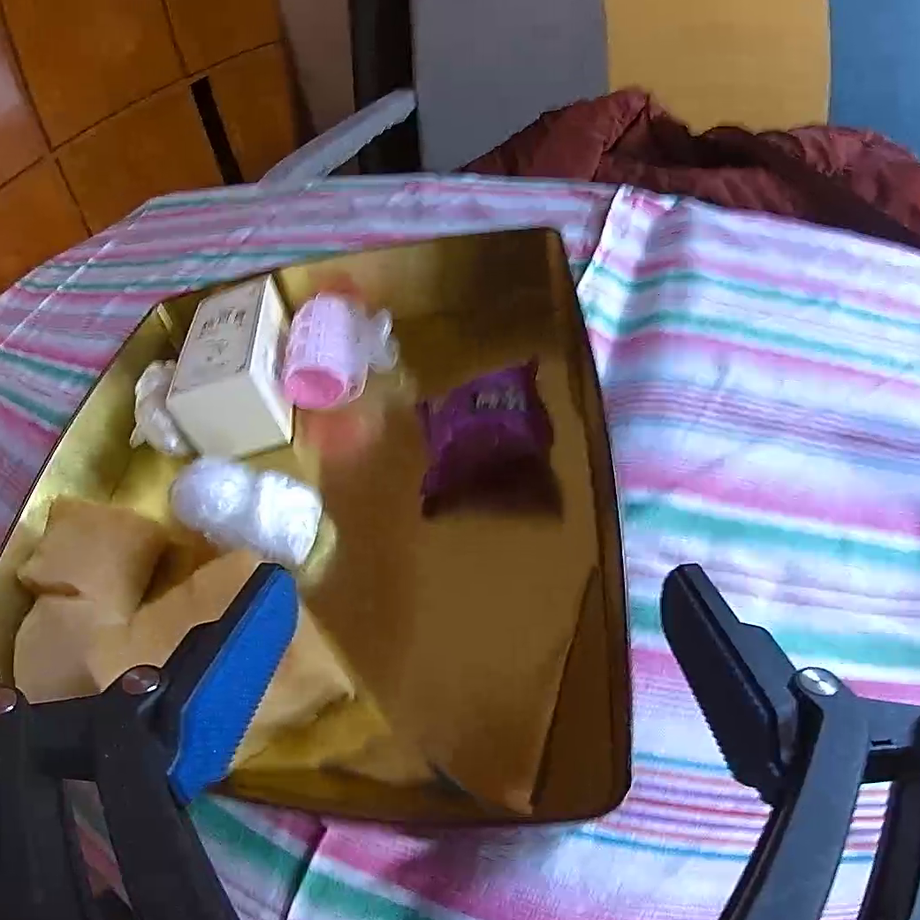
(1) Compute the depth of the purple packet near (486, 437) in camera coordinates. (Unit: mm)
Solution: The depth is 222 millimetres.
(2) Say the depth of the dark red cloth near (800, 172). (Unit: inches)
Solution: It's 16.4 inches away.
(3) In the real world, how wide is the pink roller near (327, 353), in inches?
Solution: I'd estimate 2.4 inches.
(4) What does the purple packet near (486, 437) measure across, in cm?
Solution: Roughly 5.5 centimetres.
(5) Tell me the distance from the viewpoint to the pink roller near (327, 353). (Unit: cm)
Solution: The pink roller near (327, 353) sits about 27.8 centimetres away.
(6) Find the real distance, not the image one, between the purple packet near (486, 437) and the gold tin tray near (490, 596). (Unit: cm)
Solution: About 6.4 centimetres, straight-line.
